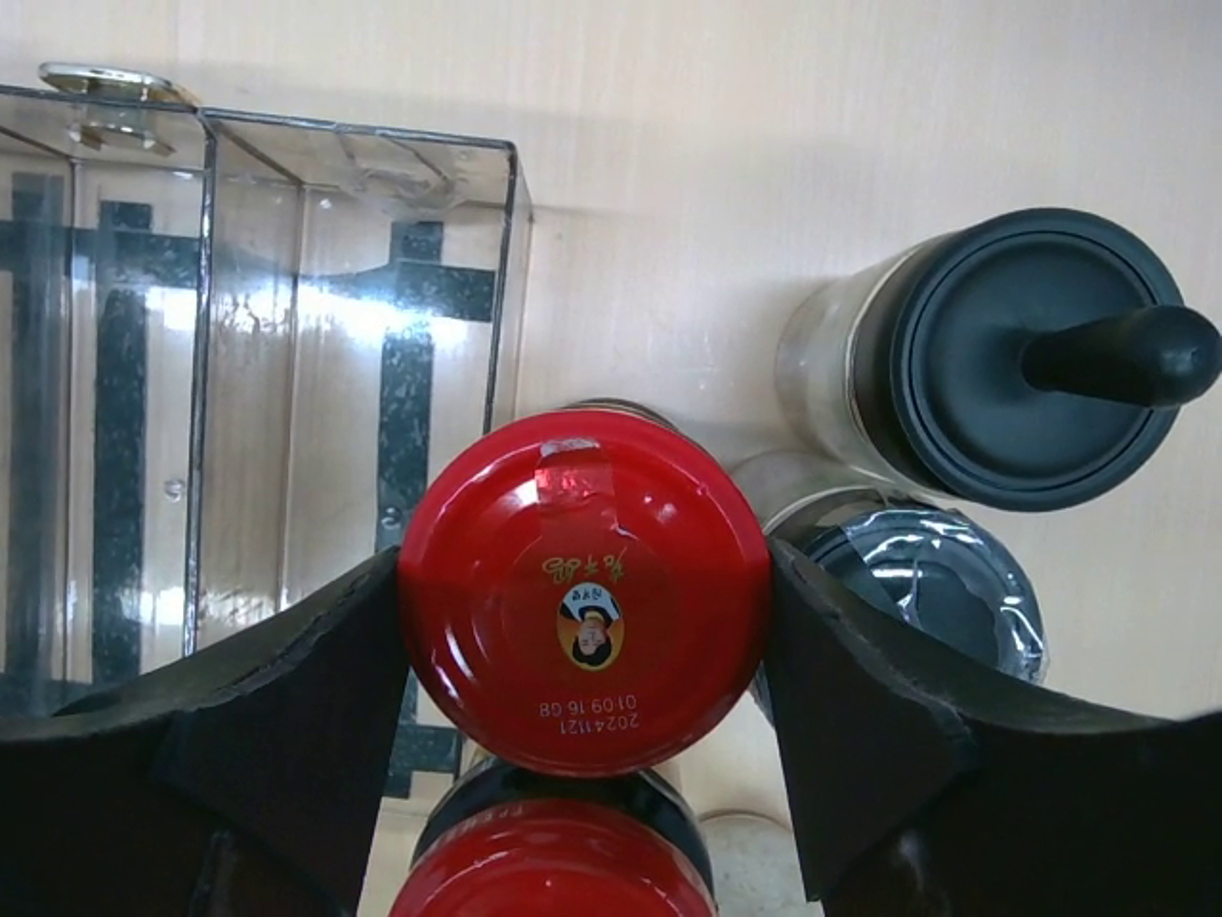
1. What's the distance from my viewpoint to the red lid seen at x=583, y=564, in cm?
Approximately 12.7 centimetres.
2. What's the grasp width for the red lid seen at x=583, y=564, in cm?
My estimate is 6.3 centimetres.
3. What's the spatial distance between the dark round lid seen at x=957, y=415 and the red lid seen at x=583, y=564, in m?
0.084 metres or so.
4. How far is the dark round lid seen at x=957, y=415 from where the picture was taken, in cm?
15.3 centimetres.
